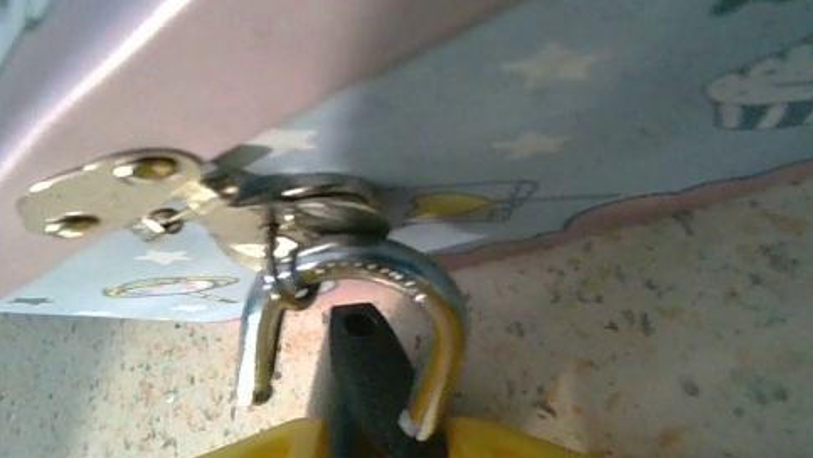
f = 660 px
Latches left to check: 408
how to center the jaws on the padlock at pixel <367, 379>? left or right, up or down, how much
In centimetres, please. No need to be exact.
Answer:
Centering the claw on the padlock at pixel <367, 379> means moving it 0cm left and 1cm up.
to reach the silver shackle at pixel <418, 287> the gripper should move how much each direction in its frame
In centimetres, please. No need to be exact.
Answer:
Seen from the gripper's frame, the fingertips reach the silver shackle at pixel <418, 287> by moving 0cm right, 3cm up and 1cm back.
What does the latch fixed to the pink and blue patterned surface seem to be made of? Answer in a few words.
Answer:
Shiny metal
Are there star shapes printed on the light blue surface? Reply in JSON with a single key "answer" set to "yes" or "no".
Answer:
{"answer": "yes"}
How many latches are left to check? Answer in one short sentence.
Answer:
There are 408 latches left to check.
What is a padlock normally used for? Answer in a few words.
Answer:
Locking something shut
